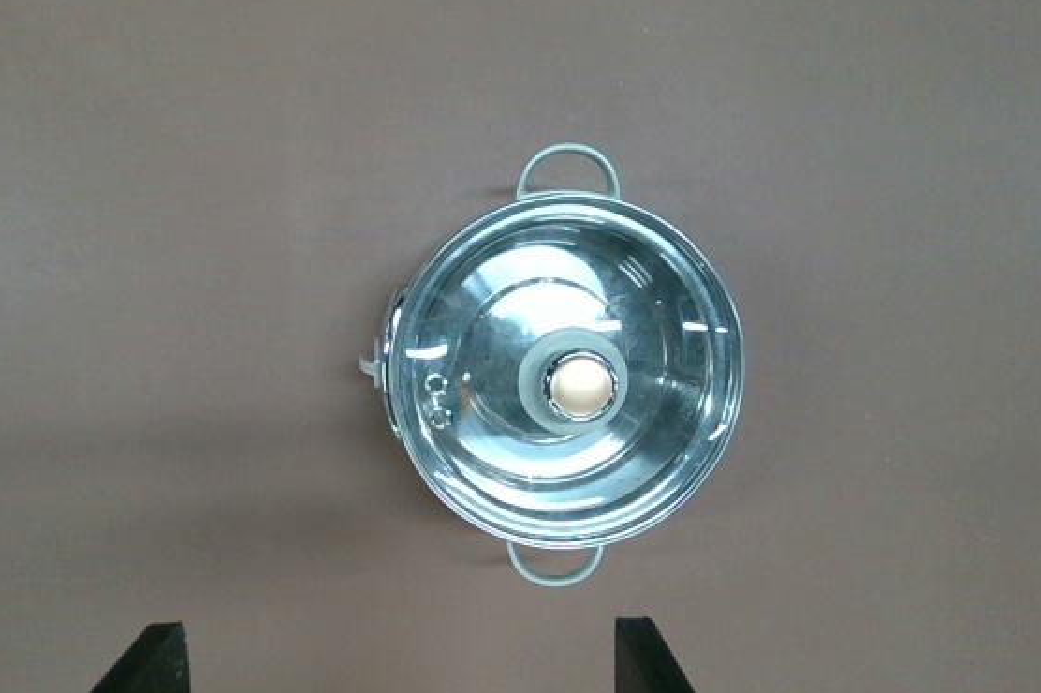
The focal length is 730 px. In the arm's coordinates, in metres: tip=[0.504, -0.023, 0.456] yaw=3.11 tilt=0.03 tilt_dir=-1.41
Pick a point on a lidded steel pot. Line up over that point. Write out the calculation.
Lidded steel pot: pixel (566, 386)
Where the gripper would land: (433, 411)
Error right in the picture: about 0.083 m
Error up in the picture: about 0.023 m
Picture right, in the arm's axes = (cos(yaw), sin(yaw)) = (cos(3.11), sin(3.11)) = (-1.000, 0.032)
Picture up, in the arm's axes = (-sin(yaw), cos(yaw)) = (-0.032, -1.000)
Move = error right * picture right + error up * picture up = 0.083 * (-1.000, 0.032) + 0.023 * (-0.032, -1.000) = (-0.084, -0.020) m
Target = tip + move = (0.504, -0.023) + (-0.084, -0.020) = (0.420, -0.043) m
Length of the move = sqrt((-0.084)^2 + (-0.020)^2) = 0.086 m
Already lined up (within 0.02 m)? 0.086 >= 0.02, so no
